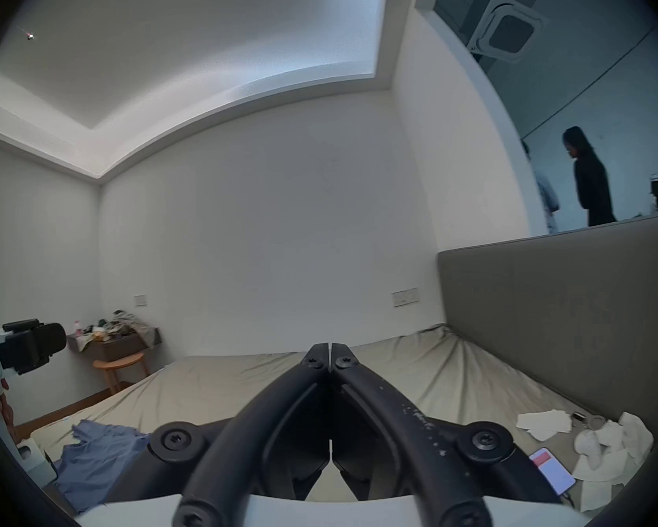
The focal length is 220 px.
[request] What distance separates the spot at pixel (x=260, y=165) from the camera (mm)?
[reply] Maybe 1484mm.
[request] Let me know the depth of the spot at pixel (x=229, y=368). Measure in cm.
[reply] Somewhere near 124.7cm.
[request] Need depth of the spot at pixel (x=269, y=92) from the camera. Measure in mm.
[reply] 1344mm or so.
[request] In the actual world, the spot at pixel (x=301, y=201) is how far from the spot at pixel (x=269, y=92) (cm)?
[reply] The distance is about 92.6cm.
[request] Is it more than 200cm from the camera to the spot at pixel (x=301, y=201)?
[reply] No
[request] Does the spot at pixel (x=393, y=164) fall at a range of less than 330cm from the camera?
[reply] Yes
